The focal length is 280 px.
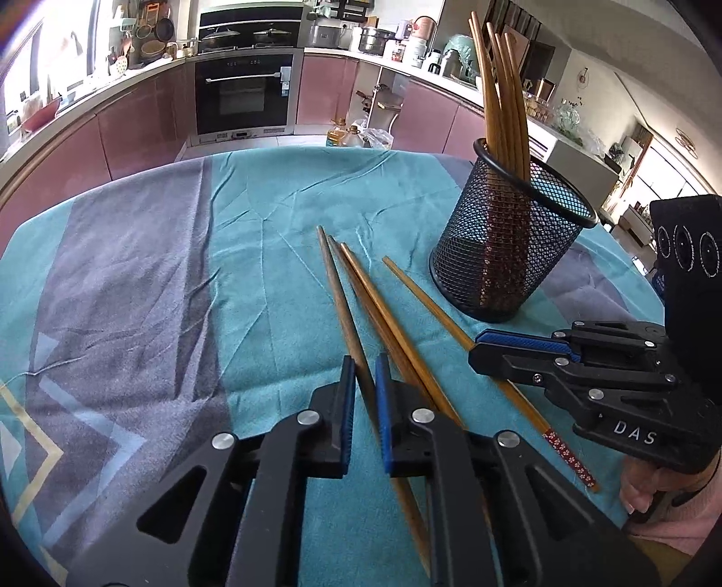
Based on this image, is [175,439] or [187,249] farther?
[187,249]

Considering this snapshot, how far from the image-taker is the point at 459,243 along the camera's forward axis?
0.538 feet

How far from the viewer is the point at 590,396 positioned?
0.238 ft

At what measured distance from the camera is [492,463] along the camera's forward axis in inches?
2.39

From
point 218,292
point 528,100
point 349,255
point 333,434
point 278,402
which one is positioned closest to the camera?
point 333,434

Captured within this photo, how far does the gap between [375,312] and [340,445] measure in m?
0.096

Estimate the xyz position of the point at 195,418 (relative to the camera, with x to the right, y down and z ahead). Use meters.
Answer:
(-0.079, 0.059, 0.103)

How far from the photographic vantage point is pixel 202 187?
0.661 ft

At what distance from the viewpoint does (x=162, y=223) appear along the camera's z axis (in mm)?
171

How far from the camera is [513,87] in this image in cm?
12.8

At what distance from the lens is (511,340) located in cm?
12.7

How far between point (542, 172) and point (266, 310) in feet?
0.685

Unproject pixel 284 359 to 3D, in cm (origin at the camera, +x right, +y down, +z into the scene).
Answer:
(-4.0, 3.4, 13.4)

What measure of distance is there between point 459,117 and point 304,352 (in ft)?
3.282

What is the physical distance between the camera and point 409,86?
3.391 feet

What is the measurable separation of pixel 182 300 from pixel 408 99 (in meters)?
1.355

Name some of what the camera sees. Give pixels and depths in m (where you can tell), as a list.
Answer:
- teal cloth (271, 217): 0.199 m
- pink fuzzy sleeve (673, 519)

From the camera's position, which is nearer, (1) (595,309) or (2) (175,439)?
(2) (175,439)
